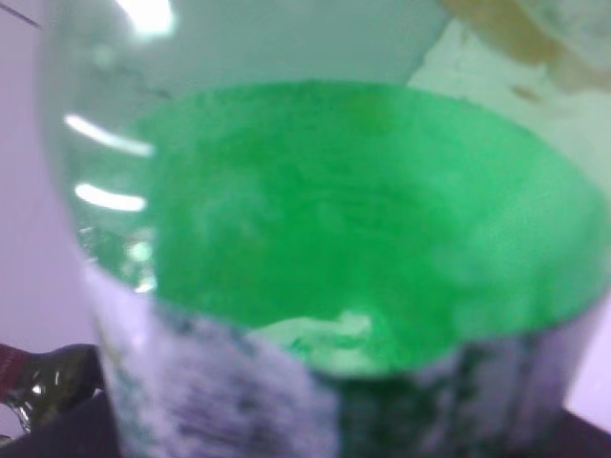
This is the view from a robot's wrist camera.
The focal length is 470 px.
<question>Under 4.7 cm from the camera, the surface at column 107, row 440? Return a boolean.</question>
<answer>false</answer>
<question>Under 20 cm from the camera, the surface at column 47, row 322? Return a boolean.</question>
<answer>false</answer>
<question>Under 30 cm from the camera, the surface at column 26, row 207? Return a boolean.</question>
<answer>false</answer>
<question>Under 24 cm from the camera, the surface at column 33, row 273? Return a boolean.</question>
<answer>false</answer>
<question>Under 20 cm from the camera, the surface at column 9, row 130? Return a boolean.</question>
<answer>false</answer>
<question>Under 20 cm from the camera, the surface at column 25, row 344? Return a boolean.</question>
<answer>false</answer>
